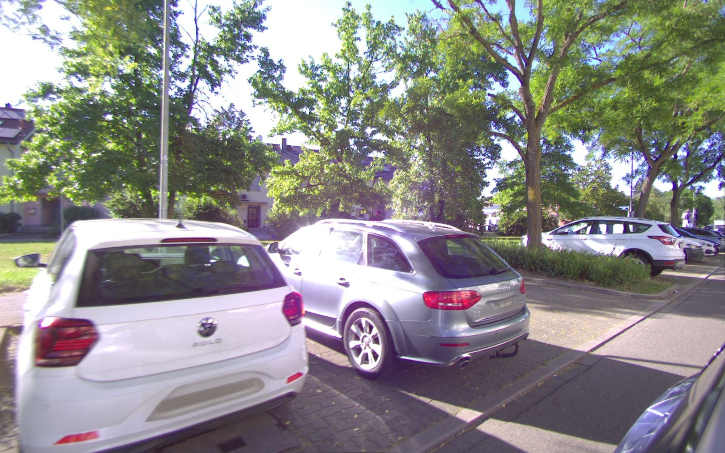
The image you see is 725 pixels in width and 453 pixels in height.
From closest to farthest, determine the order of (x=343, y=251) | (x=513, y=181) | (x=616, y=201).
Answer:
1. (x=343, y=251)
2. (x=513, y=181)
3. (x=616, y=201)

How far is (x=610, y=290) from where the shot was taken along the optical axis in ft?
27.2

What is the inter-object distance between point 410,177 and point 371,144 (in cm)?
764

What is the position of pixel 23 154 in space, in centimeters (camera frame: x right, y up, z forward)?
(-1201, 234, 1348)

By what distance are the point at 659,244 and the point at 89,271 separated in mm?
12514

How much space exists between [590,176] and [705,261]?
41.4 metres

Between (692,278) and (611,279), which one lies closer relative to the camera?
(611,279)

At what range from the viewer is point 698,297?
7750 mm

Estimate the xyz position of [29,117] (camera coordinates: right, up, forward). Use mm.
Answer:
(-12942, 3979, 14771)

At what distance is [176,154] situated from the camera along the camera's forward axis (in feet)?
51.9

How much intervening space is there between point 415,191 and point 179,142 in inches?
548

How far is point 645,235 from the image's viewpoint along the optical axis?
33.9ft

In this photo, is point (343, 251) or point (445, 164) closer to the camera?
point (343, 251)

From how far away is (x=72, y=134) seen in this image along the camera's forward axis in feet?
41.5

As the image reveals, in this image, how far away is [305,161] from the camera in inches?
690

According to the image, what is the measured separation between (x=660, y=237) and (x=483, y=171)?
14161 mm

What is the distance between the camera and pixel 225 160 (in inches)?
704

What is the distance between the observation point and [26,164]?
12730mm

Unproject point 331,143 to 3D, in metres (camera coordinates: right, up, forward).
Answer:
(-1.18, 3.44, 17.06)

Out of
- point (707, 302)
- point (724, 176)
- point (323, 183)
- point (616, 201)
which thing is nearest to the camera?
point (707, 302)

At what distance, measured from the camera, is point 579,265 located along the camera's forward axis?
9.17 meters

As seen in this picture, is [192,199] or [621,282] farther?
[192,199]

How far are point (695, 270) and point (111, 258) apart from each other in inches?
634
